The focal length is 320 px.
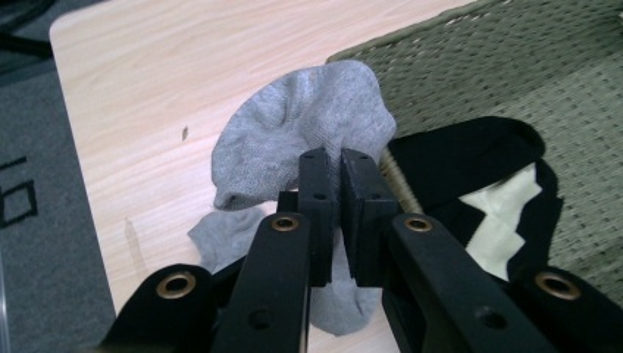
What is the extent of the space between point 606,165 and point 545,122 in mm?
69

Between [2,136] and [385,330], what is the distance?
4.390 feet

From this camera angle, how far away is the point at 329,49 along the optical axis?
37.1cm

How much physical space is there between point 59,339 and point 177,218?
2.793 ft

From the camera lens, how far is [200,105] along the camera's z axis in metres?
0.349

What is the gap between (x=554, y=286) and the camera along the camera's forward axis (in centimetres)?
6.1

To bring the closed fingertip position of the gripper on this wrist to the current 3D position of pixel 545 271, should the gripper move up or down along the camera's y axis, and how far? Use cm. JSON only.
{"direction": "down", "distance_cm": 1.7}

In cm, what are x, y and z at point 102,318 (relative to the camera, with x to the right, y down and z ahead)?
(-56.6, 38.2, 85.4)

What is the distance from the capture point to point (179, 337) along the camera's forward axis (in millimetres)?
50

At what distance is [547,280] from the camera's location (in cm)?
6.1

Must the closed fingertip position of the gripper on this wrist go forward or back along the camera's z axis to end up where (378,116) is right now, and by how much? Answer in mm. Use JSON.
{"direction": "forward", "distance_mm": 29}

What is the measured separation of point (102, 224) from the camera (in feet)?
1.012

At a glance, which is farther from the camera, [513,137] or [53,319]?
[53,319]

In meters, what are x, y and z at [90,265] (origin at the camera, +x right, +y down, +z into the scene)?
(-0.627, 0.251, 0.896)

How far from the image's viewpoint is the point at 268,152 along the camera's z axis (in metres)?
0.138

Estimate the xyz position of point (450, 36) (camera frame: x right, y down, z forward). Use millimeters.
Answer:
(115, -116, 262)

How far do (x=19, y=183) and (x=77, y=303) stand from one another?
0.435 m

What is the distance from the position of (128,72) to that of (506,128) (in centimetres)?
41.3

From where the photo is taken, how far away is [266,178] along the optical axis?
13.3cm

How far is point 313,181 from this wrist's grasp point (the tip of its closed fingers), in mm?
20

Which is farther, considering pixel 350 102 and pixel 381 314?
pixel 381 314

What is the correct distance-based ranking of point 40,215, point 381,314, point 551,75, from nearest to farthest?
point 381,314, point 551,75, point 40,215

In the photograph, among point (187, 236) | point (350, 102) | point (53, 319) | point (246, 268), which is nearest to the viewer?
point (246, 268)

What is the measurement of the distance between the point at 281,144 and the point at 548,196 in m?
0.276

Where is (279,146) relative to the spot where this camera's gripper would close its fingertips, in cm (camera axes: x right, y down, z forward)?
(-2.4, -1.5, 2.8)

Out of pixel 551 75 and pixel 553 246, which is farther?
pixel 551 75

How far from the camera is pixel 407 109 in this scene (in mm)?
342
